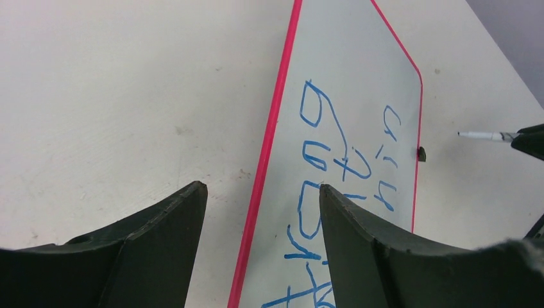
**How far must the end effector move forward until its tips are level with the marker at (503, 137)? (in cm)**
The marker at (503, 137) is 11.0 centimeters ahead.

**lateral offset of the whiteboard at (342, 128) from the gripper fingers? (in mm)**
Roughly 73 millimeters right for the whiteboard at (342, 128).

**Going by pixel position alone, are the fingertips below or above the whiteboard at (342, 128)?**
In the picture, the fingertips are below the whiteboard at (342, 128).

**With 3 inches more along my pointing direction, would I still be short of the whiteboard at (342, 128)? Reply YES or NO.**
YES

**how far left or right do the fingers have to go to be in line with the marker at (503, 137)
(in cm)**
From here, 23.6 centimeters right.

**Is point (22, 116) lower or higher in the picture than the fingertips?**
Point (22, 116) is higher in the picture.

